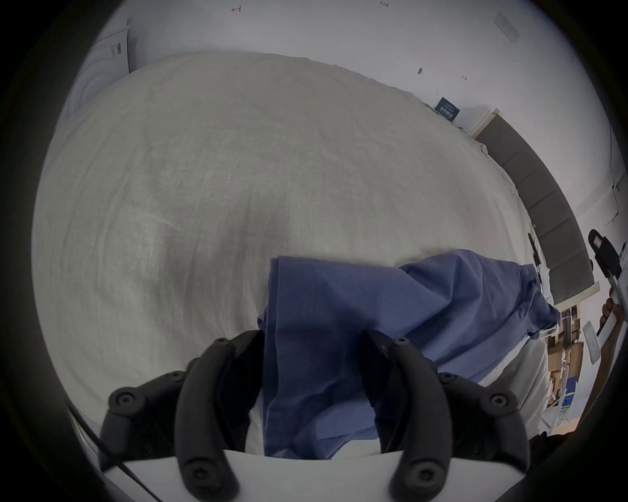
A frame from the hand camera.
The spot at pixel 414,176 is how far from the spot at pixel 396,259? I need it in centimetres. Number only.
15.3
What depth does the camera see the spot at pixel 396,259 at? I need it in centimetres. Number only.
15.6
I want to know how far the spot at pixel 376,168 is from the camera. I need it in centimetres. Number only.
20.4
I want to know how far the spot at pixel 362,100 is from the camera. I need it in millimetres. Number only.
314
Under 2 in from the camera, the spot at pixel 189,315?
No.
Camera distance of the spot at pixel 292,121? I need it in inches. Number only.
7.9
